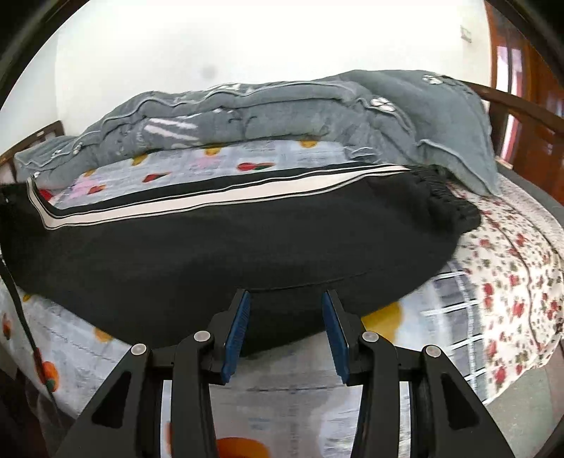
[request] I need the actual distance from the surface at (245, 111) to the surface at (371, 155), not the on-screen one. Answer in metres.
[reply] 0.317 metres
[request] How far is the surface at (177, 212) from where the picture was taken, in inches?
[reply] 10.7 inches
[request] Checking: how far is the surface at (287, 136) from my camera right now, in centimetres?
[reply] 50.6 centimetres
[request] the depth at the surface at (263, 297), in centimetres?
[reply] 16.1 centimetres
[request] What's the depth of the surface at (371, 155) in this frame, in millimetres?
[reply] 450 millimetres
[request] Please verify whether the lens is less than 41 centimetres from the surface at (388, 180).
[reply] Yes
